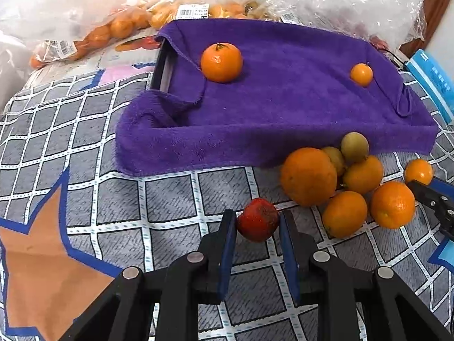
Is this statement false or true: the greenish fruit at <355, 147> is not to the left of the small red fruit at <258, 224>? true
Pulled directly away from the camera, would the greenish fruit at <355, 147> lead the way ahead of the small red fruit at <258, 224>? yes
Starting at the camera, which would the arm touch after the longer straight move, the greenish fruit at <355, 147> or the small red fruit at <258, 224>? the greenish fruit
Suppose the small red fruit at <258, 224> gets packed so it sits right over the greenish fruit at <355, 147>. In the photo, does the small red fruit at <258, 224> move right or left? right
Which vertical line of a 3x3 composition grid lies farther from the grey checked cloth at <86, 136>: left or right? right
